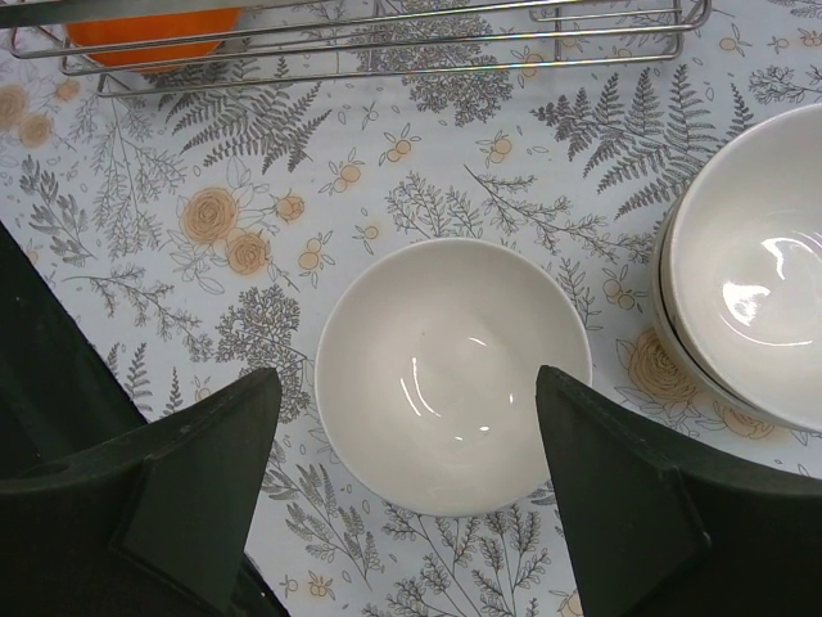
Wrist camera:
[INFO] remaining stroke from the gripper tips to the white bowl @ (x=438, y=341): 0.086 metres
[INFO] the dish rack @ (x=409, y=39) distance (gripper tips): 0.269 metres
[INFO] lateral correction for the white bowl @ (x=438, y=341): right
